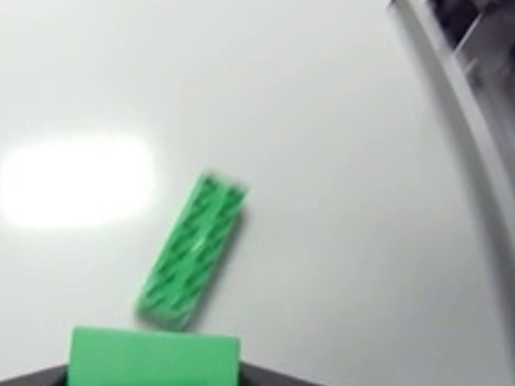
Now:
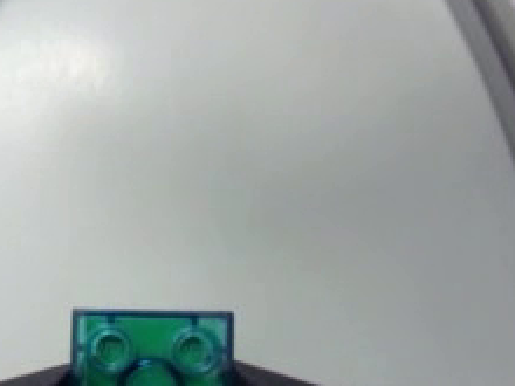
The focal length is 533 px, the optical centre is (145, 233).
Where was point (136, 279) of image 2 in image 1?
out of view
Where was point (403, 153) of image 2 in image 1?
[453, 366]
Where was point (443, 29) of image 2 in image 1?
[481, 272]
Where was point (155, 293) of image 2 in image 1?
out of view
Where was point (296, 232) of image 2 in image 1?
out of view
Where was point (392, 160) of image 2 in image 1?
[447, 372]
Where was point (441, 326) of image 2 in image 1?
out of view
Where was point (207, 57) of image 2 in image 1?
[352, 318]
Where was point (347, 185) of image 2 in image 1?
out of view
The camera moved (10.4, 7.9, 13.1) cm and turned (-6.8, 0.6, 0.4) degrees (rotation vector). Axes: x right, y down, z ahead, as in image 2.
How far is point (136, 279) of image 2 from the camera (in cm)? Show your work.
Match in image 1: out of view, so can't triangulate
Depth ≈ 16.0 cm
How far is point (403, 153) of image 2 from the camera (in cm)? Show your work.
Match in image 1: (453, 366)
Lens distortion: too large to triangulate
Depth ≈ 17.8 cm
